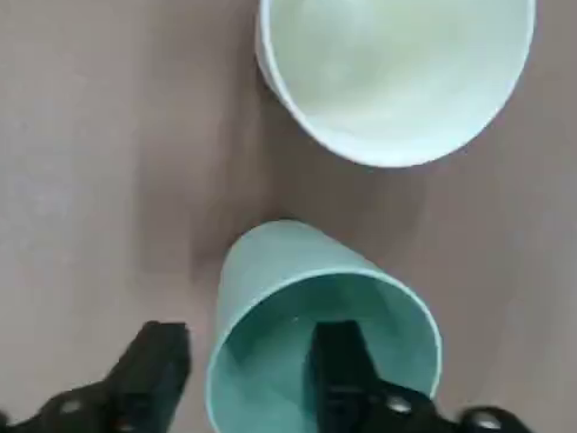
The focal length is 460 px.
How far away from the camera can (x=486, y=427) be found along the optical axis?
3.68 inches

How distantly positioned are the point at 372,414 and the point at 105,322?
0.15 metres

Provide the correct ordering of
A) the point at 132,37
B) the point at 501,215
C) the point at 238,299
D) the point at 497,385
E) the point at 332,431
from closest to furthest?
the point at 332,431 < the point at 238,299 < the point at 132,37 < the point at 501,215 < the point at 497,385

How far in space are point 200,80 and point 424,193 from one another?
0.12 metres

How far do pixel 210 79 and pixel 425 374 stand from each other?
0.14 metres

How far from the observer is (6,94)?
0.575 ft

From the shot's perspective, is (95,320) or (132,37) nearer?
(132,37)

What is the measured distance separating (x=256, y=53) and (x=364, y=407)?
144 millimetres

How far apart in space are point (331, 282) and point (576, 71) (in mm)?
162

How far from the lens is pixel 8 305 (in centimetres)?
19.9

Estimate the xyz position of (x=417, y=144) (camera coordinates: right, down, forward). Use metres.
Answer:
(0.039, -0.022, 0.138)

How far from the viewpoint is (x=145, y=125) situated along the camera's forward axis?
0.19 metres

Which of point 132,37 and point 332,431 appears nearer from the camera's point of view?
point 332,431

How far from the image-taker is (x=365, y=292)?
194 millimetres

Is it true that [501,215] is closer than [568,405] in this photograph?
Yes

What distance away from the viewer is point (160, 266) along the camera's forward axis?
0.683ft

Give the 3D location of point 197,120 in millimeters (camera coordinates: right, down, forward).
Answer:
(-39, -41, 194)

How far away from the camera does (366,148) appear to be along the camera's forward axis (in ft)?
0.43

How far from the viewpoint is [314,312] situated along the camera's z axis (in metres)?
0.22

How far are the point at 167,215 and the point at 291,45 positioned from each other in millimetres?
92

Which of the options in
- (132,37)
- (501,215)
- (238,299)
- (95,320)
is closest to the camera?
(238,299)

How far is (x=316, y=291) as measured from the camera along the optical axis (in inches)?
8.62

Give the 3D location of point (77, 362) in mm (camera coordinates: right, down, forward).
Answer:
(-98, 68, 213)
